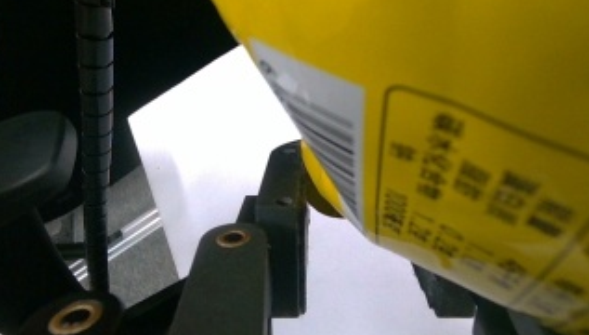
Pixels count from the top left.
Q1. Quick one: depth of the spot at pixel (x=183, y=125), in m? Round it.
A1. Approx. 0.37m

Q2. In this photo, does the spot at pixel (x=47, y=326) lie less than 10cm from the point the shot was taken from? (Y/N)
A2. Y

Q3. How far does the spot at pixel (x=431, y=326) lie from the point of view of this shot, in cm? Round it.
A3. Approx. 18cm

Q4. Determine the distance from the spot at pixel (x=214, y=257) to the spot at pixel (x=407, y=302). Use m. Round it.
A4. Approx. 0.15m

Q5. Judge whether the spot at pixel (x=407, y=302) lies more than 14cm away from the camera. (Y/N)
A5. Y

